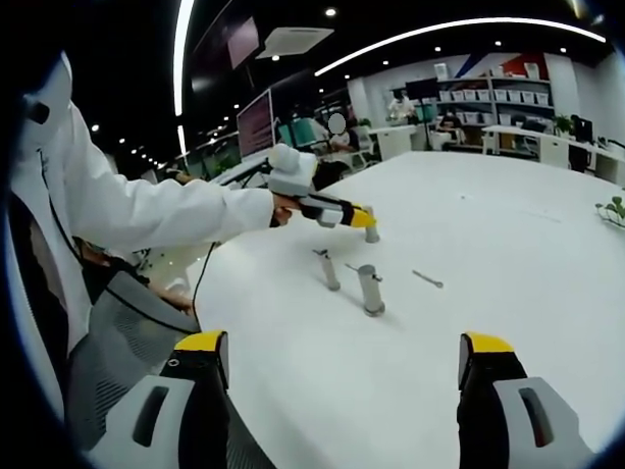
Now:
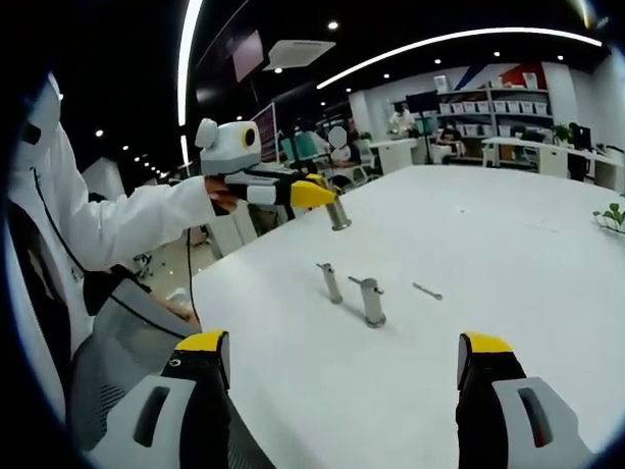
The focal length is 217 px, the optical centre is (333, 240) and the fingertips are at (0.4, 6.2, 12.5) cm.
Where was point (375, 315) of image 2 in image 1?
[374, 303]
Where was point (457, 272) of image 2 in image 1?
[458, 259]
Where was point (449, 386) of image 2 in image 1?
[450, 384]
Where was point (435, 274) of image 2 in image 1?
[436, 261]
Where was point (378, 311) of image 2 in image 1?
[377, 299]
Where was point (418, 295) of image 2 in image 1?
[418, 282]
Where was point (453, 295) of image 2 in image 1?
[453, 282]
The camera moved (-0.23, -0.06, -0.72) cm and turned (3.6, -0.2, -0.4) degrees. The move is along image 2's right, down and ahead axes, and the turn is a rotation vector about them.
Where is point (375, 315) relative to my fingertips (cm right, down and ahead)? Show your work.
In image 1: (374, 303)
Lens distortion: small
Without the rotation = (374, 303) rotated by (-3.6, 0.2, 0.4) degrees = (375, 318)
Shift in y = 318 - 315 = 3 px, too small to triangulate
Depth by eye ≈ 24.3 cm
Right of the camera ≈ 5.0 cm
Down from the camera ≈ 8.9 cm
From the fingertips = (right, down, depth) - fingertips = (5.0, 8.9, 24.3) - (0.4, 6.2, 12.5) = (4.6, 2.7, 11.8) cm
Is that point where the fingertips would close? no
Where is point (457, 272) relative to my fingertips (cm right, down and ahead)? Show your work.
In image 1: (458, 259)
Lens distortion: too large to triangulate
Depth by eye ≈ 29.2 cm
Right of the camera ≈ 18.9 cm
Down from the camera ≈ 4.9 cm
From the fingertips = (right, down, depth) - fingertips = (18.9, 4.9, 29.2) - (0.4, 6.2, 12.5) = (18.5, -1.3, 16.7) cm
Is that point where the fingertips would close? no
